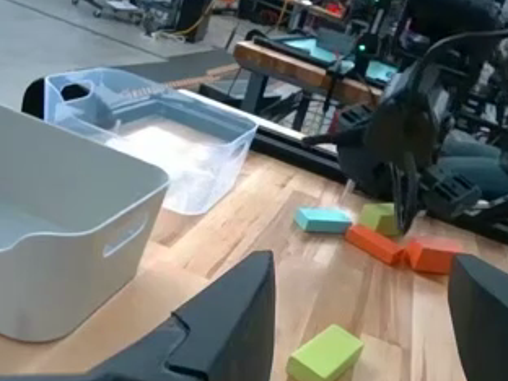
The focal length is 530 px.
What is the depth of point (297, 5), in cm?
392.3
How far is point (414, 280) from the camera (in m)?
0.541
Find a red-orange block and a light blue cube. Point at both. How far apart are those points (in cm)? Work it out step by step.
Red-orange block: at (363, 238), depth ~ 57.7 cm
Light blue cube: at (316, 218), depth ~ 57.2 cm
Offset across the image ~ 5.6 cm
Depth offset = 57.7 - 57.2 = 0.5 cm
Total distance = sqrt(offset across the image**2 + depth offset**2) = sqrt(5.6**2 + 0.5**2) = 5.6 cm
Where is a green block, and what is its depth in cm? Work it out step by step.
Location: (328, 355)
Edges: (310, 340), (340, 374)
Span in the image = sqrt((340 - 310)**2 + (374 - 340)**2) = 45 px
Real span ~ 3.1 cm
Distance = focal length * real span / span in the image = 530 * 3.1 / 45 = 36.5 cm
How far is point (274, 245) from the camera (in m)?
0.517
